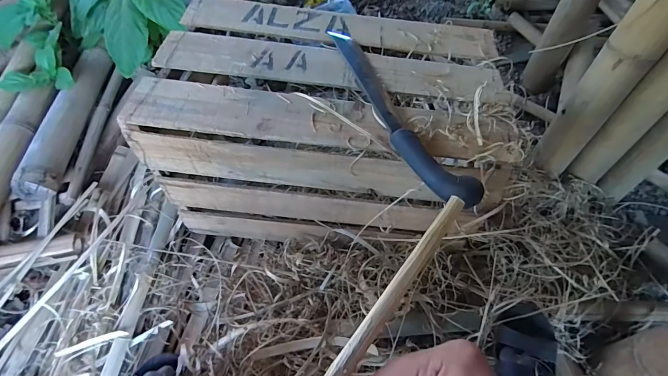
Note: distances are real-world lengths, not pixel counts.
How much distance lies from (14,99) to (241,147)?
724mm

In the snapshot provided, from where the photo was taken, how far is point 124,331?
2.243ft

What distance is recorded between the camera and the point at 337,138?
509mm

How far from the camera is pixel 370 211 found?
2.029 feet

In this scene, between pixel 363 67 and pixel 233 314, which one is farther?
pixel 233 314

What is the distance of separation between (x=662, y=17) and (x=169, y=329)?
1.003 m

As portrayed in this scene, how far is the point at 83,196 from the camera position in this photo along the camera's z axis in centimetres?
79.0

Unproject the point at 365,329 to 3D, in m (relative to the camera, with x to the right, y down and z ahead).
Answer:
(0.020, 0.088, 0.220)

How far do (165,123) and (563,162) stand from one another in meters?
0.817

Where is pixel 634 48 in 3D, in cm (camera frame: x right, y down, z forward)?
(50.0, -23.2, 56.3)

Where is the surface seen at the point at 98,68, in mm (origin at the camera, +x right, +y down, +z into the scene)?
(-637, -325, 948)

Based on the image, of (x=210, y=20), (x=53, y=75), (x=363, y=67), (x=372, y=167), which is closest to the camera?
(x=372, y=167)

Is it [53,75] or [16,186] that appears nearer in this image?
[16,186]

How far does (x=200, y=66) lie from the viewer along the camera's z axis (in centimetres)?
58.1

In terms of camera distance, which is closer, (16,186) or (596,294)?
(596,294)

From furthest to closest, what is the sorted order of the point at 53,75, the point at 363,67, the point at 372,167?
the point at 53,75, the point at 363,67, the point at 372,167

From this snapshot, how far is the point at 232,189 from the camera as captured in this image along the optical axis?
626mm

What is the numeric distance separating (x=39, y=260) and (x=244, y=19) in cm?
61.6

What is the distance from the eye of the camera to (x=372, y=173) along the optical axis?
1.775ft

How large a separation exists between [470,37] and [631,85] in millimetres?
305

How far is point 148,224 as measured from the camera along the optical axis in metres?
0.815

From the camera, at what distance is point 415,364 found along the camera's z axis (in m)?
0.206

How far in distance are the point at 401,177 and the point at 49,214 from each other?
755 millimetres
